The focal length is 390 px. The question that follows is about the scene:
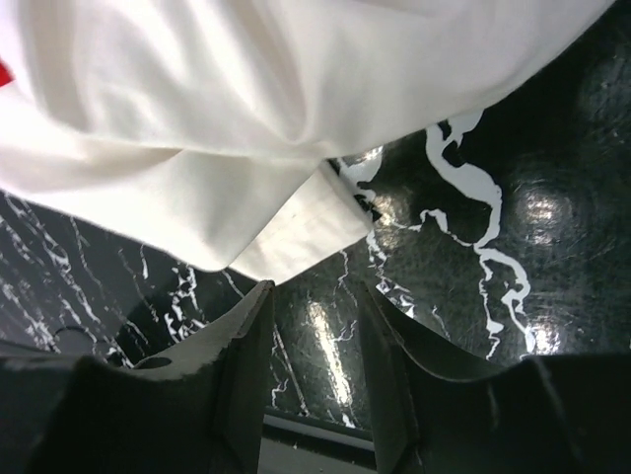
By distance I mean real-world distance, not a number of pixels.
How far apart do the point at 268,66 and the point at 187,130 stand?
0.033 meters

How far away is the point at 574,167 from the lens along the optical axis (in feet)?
0.424

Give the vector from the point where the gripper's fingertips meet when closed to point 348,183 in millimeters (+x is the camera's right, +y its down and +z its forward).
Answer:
(15, -45, 20)

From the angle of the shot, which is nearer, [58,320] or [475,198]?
[475,198]

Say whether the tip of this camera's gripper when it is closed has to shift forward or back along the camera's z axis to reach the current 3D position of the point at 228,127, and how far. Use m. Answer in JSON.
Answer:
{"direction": "back", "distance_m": 0.027}

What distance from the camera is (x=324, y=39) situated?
106mm

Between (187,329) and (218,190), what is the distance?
186mm

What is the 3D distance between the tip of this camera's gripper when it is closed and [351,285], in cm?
5.3

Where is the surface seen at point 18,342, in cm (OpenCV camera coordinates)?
(-38.2, 12.8, 48.4)

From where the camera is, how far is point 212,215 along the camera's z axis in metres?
0.136

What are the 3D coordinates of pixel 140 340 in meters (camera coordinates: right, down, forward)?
(-0.156, 0.086, 0.334)

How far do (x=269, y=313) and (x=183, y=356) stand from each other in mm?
58

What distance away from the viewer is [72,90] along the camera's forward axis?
0.112 m

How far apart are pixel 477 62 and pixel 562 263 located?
0.090 metres

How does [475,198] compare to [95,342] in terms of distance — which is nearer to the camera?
[475,198]

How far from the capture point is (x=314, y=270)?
20.4cm

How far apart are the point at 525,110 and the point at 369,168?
60 millimetres

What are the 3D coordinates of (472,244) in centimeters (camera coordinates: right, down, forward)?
(6.3, 0.1, 15.9)

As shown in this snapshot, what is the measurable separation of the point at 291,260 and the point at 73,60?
0.397 ft

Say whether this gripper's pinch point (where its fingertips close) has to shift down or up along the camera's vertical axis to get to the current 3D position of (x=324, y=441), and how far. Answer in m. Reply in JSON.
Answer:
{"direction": "down", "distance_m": 0.131}

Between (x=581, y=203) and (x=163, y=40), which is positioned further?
(x=581, y=203)

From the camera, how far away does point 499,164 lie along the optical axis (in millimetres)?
139

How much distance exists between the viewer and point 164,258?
0.256 metres

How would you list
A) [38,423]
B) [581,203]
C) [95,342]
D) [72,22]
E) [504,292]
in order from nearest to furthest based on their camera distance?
[38,423] → [72,22] → [581,203] → [504,292] → [95,342]

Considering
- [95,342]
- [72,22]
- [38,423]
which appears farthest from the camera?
[95,342]

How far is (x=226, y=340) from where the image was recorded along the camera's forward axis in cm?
9.0

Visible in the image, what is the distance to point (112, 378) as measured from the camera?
4.0cm
